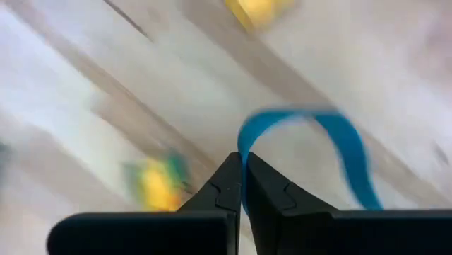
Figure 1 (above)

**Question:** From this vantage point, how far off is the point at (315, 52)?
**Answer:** 5.5 inches

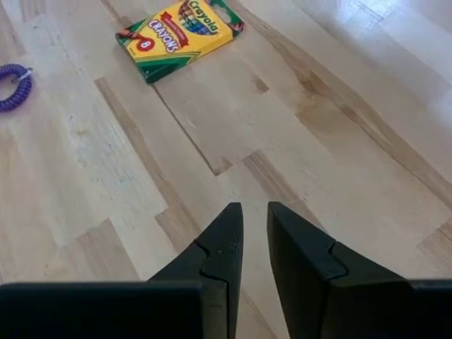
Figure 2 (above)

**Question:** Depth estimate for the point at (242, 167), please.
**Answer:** 9.8 inches

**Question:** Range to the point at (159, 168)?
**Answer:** 10.1 inches

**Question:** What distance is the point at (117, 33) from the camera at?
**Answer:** 12.3 inches

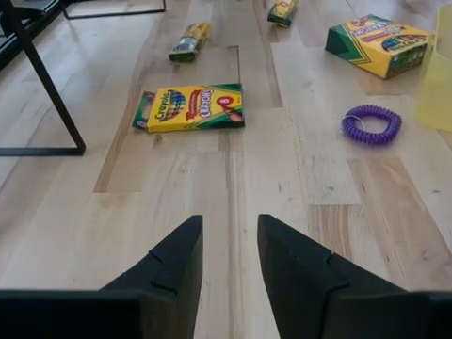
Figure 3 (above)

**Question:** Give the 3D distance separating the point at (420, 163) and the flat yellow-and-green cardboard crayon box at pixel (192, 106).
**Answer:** 8.4 inches

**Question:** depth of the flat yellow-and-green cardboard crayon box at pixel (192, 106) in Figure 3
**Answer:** 12.6 inches

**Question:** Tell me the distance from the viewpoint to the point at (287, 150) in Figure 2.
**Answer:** 10.0 inches

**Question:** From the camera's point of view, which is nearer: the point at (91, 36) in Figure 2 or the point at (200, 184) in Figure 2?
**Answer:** the point at (200, 184) in Figure 2

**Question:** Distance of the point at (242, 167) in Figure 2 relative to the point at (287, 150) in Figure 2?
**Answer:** 1.6 inches

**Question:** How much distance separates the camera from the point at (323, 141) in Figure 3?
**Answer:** 11.3 inches

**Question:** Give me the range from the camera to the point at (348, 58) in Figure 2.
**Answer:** 11.3 inches

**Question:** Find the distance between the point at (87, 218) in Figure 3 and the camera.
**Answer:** 9.4 inches

